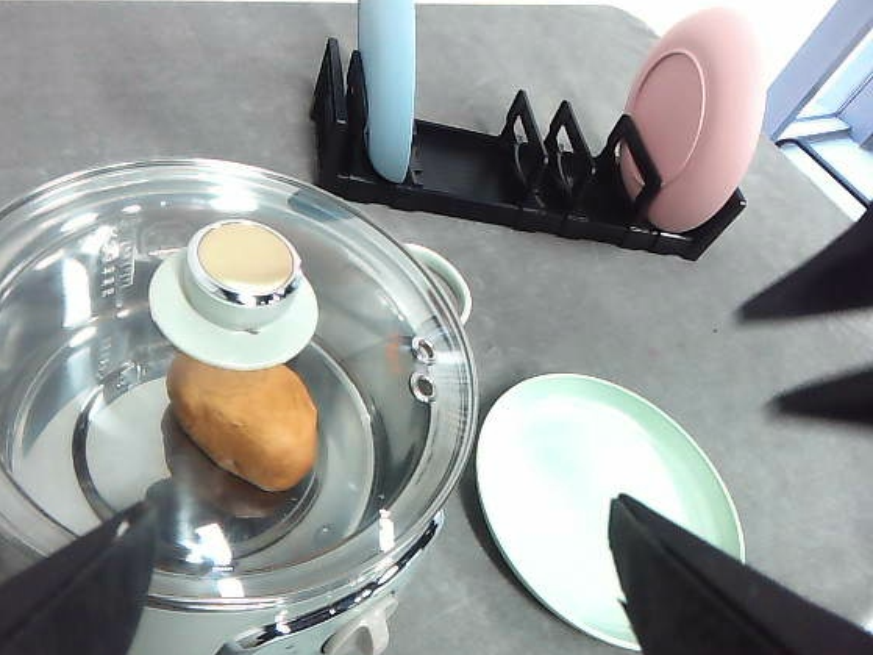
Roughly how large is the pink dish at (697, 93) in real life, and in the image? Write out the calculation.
True size: about 17.0 cm
Edges: (681, 21), (719, 208)
Size in pixels = sqrt((719 - 681)^2 + (208 - 21)^2) = 191 px
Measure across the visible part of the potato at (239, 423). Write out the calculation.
True size: about 7.4 cm
Edges: (175, 416), (316, 433)
Size in pixels = sqrt((316 - 175)^2 + (433 - 416)^2) = 142 px
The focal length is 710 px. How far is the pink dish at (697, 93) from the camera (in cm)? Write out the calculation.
Distance = focal length * true size / size in pixels = 710 * 17.0 / 191 = 63.2 cm
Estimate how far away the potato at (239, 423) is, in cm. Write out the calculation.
Distance = focal length * true size / size in pixels = 710 * 7.4 / 142 = 37.0 cm
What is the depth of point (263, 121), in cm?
66.9
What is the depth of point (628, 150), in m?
0.708
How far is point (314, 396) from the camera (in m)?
0.437
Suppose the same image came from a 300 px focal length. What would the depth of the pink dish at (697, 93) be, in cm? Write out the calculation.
Distance = focal length * true size / size in pixels = 300 * 17.0 / 191 = 26.7 cm
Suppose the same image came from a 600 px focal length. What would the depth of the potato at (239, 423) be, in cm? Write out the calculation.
Distance = focal length * true size / size in pixels = 600 * 7.4 / 142 = 31.3 cm
